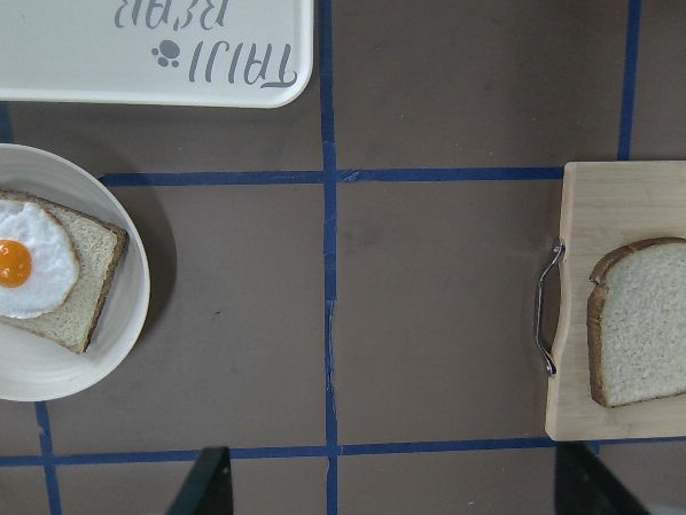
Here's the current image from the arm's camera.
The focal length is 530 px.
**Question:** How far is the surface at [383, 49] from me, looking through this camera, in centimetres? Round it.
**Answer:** 40 cm

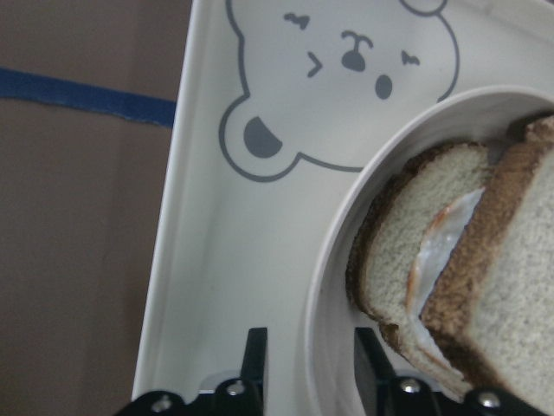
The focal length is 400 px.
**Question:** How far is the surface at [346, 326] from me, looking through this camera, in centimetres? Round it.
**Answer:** 17 cm

